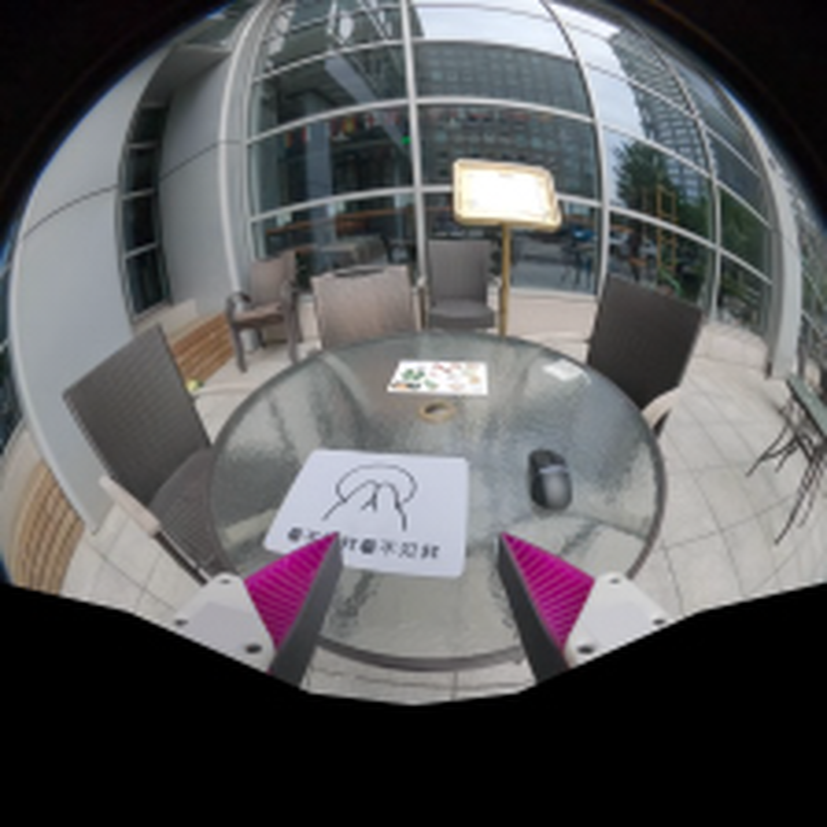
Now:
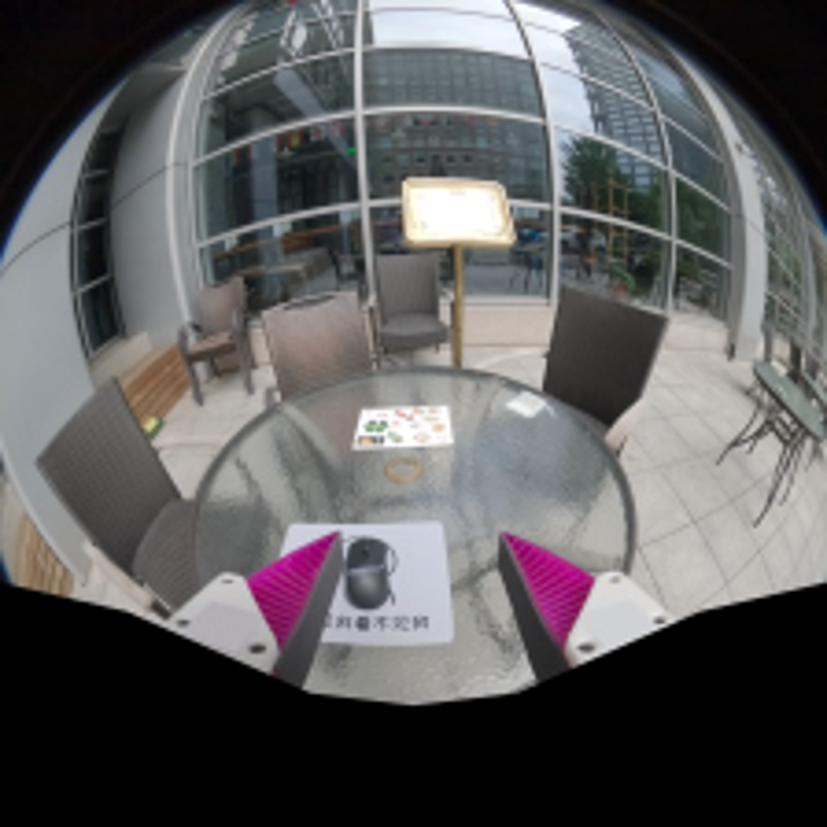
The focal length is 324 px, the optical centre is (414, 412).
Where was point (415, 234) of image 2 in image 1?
[464, 211]
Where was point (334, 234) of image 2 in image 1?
[387, 218]
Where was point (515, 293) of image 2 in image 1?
[563, 289]
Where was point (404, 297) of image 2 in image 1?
[453, 282]
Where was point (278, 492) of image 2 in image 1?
[308, 424]
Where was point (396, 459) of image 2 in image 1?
[429, 403]
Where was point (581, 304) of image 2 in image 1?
[623, 291]
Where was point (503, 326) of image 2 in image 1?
[551, 320]
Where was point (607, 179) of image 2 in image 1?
[656, 184]
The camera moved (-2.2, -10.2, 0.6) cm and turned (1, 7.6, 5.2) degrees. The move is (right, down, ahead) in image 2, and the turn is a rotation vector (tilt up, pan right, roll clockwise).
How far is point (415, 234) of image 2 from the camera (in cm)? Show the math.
Match in image 1: (464, 211)
Lens distortion: too large to triangulate
Estimated depth ≈ 108.8 cm
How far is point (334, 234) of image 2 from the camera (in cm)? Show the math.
Match in image 1: (387, 218)
Lens distortion: too large to triangulate
Estimated depth ≈ 276.1 cm
